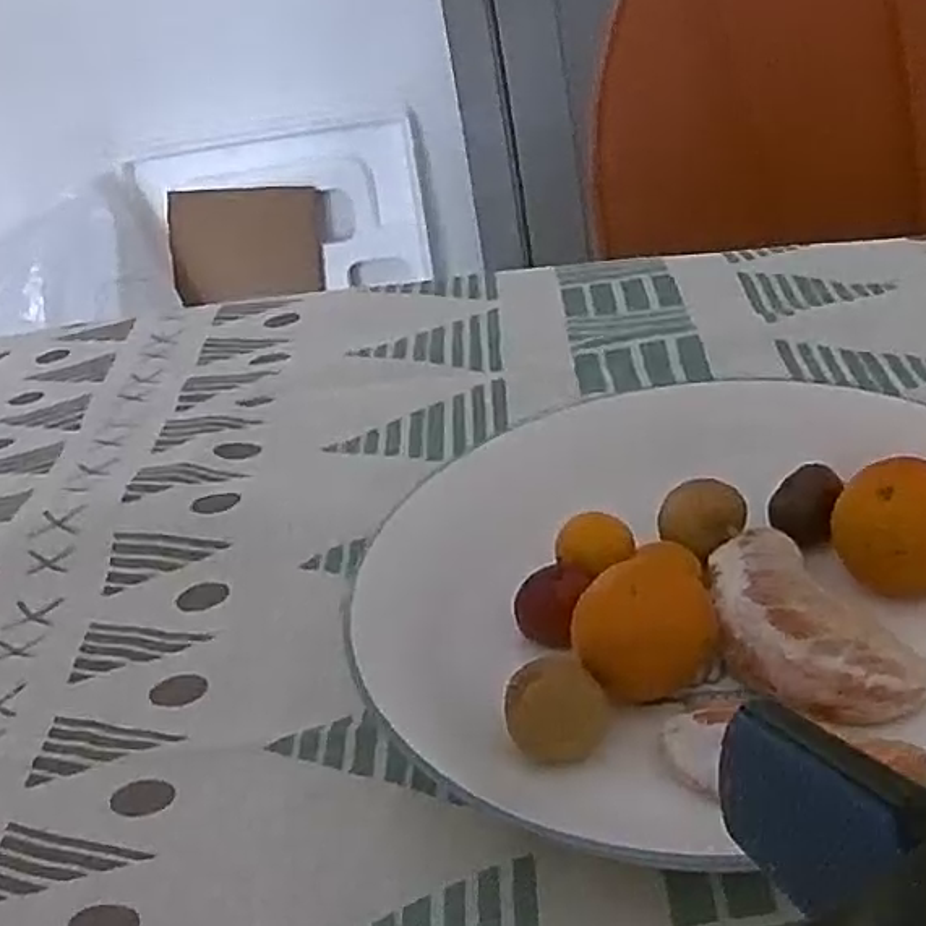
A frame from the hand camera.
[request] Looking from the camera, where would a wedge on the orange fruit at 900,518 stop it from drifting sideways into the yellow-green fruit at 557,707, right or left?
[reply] Left
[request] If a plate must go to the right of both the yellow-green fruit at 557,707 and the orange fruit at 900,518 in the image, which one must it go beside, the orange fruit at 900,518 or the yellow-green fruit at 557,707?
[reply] The orange fruit
